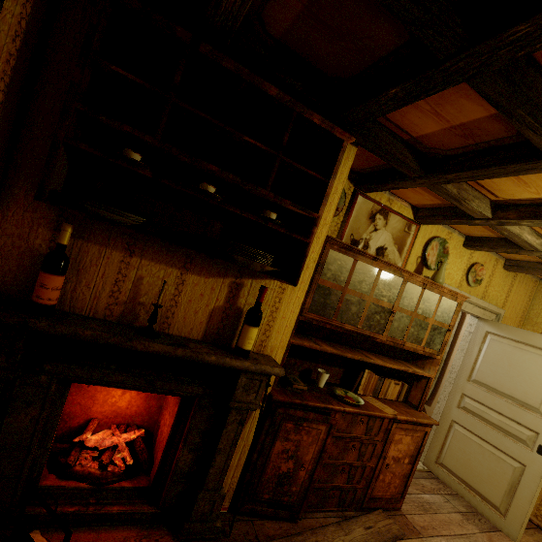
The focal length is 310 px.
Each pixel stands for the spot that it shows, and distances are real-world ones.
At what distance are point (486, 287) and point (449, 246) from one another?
3.18ft

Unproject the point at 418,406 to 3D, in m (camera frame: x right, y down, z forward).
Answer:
(1.48, 1.37, 3.15)

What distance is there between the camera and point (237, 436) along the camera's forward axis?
6.69 feet

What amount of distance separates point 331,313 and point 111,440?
6.05 feet

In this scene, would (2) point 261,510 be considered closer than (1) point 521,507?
Yes

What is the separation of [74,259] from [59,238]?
0.56ft

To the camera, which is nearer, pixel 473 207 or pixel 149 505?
pixel 149 505

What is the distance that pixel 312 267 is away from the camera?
7.37 ft

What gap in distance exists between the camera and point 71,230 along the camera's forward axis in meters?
1.51

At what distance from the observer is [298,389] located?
2.45 metres

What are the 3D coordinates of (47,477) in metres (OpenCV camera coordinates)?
(-1.38, 1.28, 1.83)

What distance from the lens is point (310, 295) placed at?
2.40 metres

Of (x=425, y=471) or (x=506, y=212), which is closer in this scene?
(x=506, y=212)

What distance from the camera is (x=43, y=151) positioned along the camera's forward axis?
151 cm

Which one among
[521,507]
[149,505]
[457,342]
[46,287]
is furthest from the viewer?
[457,342]

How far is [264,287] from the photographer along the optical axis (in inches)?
77.6

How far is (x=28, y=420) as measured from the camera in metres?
1.60

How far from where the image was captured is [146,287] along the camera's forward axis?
1802 mm

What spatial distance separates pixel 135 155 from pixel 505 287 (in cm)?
463

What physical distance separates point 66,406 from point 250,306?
153 centimetres

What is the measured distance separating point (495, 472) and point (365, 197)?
3359 millimetres

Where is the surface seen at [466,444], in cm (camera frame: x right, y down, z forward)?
(236, 210, 377)

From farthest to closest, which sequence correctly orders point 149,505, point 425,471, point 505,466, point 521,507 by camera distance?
point 425,471, point 505,466, point 521,507, point 149,505
